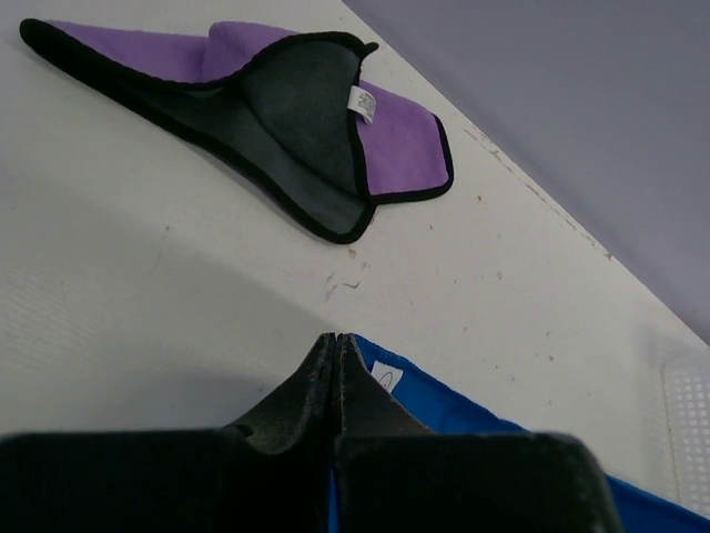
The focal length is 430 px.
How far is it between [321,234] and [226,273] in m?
0.082

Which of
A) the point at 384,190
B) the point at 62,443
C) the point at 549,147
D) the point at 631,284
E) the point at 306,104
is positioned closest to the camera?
the point at 62,443

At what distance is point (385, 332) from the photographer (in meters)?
0.358

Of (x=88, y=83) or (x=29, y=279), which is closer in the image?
(x=29, y=279)

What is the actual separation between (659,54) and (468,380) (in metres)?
0.345

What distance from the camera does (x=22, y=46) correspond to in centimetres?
26.8

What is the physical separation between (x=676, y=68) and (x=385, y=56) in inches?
10.81

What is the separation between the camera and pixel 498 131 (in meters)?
0.515

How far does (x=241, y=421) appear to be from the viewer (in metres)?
0.079

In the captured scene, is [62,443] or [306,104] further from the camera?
[306,104]

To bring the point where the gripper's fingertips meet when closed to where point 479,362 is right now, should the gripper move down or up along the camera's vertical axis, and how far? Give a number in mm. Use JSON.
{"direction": "down", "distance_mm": 63}

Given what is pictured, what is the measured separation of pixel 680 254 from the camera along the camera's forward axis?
58.3 centimetres

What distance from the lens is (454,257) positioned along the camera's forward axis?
42.7cm

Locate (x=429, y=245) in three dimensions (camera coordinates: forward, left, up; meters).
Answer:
(0.413, -0.065, 0.023)

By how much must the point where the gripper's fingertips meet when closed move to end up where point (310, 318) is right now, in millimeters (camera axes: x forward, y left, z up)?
(177, 31, -12)

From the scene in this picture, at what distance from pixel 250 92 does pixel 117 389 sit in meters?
0.219

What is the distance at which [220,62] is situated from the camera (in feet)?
0.929

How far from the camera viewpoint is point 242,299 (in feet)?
0.987

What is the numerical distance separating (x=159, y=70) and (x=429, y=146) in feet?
0.816

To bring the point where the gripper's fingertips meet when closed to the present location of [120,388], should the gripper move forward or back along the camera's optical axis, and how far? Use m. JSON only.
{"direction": "forward", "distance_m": 0.100}

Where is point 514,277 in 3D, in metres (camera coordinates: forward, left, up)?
(0.469, -0.165, -0.007)

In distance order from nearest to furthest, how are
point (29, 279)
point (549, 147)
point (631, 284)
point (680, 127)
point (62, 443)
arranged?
point (62, 443)
point (29, 279)
point (680, 127)
point (549, 147)
point (631, 284)

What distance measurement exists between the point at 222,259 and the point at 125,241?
0.199ft

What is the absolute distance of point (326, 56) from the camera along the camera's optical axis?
34.2 centimetres

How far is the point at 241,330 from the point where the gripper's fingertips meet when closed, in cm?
16.5

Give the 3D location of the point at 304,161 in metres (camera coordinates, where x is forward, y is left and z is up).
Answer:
(0.348, 0.046, 0.087)

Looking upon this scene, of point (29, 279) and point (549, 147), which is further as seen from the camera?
point (549, 147)
